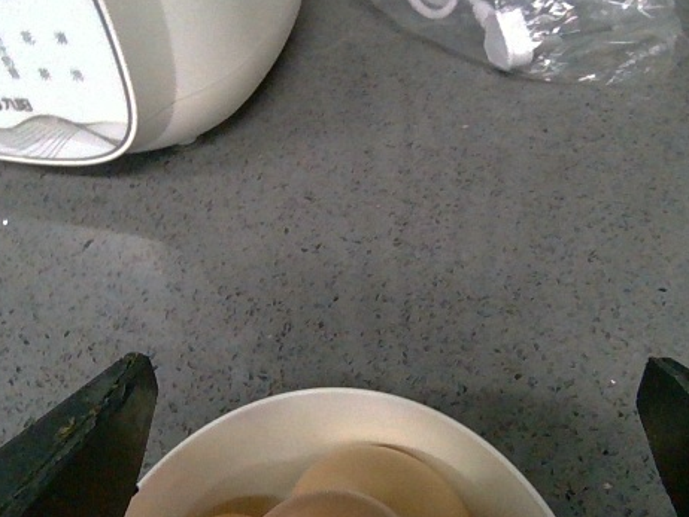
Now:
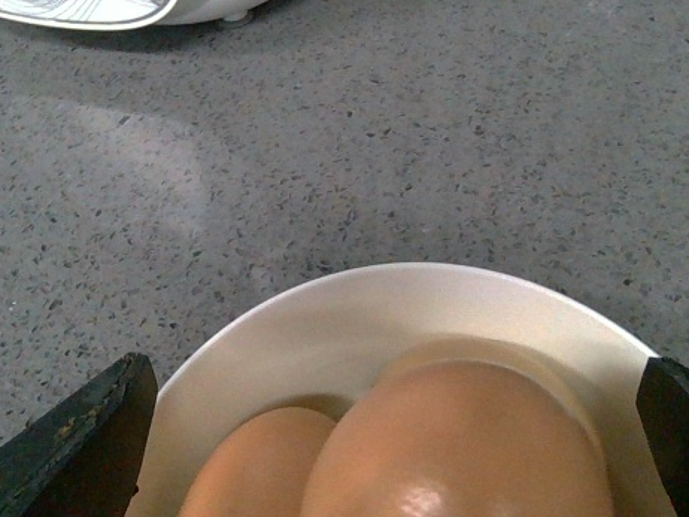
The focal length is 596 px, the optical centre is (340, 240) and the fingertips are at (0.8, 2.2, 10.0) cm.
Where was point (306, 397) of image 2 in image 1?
[240, 499]
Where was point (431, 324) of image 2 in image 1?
[342, 437]
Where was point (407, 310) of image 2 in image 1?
[324, 425]
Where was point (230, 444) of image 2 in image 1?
out of view
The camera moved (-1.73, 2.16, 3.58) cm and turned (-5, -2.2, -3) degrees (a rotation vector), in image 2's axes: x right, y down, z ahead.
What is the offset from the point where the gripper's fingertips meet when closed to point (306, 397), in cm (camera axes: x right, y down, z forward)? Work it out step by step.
In image 1: (240, 499)
Lens distortion: small
Corrected for the turn = (240, 499) rotated by (5, 2.2, 3) degrees = (255, 433)
Disparity in x = 255 - 306 = -51 px
Pixels from centre = 255 - 340 = -85 px
Depth = (focal length * move right - pixels from centre * move ahead) / disparity = (596 * (-1.73) - (-85) * 3.58) / (-51) = (-1031.08 - (-304.3)) / (-51) = -726.78 / (-51) = 14.3 cm
Right of the camera = (x - centre x) * depth / focal length = (306 - 340) * 14.3 / 596 = -0.8 cm
Down from the camera = (y - centre y) * depth / focal length = (397 - 240) * 14.3 / 596 = 3.8 cm
From the fingertips = (right, down, depth) - fingertips = (-0.8, 3.8, 14.3) - (0.8, 2.2, 10.0) = (-1.6, 1.6, 4.3) cm
Between the fingers? no
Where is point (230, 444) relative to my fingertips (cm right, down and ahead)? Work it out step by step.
In image 1: out of view, so can't triangulate
Estimated depth ~ 11.8 cm
Right of the camera = (x - centre x) * depth / focal length = (230 - 340) * 11.8 / 596 = -2.2 cm
Down from the camera = (y - centre y) * depth / focal length = (444 - 240) * 11.8 / 596 = 4.0 cm
From the fingertips = (right, down, depth) - fingertips = (-2.2, 4.0, 11.8) - (0.8, 2.2, 10.0) = (-3.0, 1.8, 1.8) cm
Between the fingers? no
